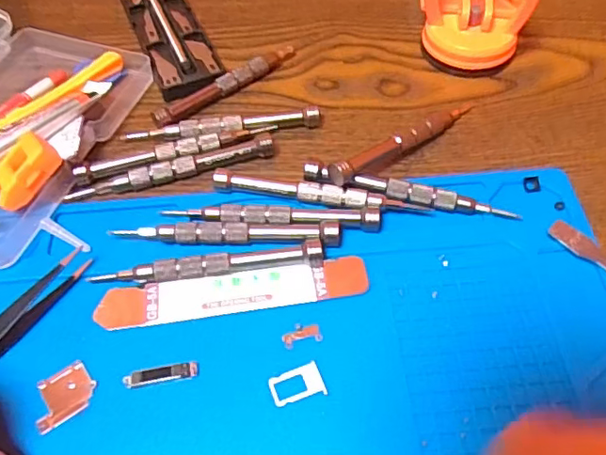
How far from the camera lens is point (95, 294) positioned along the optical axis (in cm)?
24.9

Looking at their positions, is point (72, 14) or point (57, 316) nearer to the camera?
point (57, 316)

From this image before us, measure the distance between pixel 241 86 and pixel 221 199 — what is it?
8.5 cm

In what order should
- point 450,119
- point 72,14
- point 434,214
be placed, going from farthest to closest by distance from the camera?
point 72,14 → point 450,119 → point 434,214

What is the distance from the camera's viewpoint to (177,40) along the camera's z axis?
0.35 meters

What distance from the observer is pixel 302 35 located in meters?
0.36

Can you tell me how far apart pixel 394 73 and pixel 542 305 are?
162 millimetres

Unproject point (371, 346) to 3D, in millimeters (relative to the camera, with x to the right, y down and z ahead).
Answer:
(28, 49, 236)

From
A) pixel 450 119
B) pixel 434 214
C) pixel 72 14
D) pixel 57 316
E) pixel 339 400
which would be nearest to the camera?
pixel 339 400

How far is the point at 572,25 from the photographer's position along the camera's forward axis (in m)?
0.36

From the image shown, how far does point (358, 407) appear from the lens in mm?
220

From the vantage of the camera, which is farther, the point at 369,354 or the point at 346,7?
the point at 346,7

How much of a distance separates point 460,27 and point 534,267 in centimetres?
15.4

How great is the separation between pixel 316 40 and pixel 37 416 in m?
0.26

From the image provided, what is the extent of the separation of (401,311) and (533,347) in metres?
0.06

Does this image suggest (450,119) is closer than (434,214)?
No

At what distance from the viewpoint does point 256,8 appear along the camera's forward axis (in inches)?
14.77

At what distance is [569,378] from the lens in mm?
225

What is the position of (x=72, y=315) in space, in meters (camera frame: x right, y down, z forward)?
(-0.098, 0.038, 0.243)

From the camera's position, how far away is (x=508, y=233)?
0.870 feet

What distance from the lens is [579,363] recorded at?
0.23 metres

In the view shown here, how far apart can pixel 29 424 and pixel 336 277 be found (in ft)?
0.45

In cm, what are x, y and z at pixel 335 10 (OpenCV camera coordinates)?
(2.1, -14.2, 37.2)
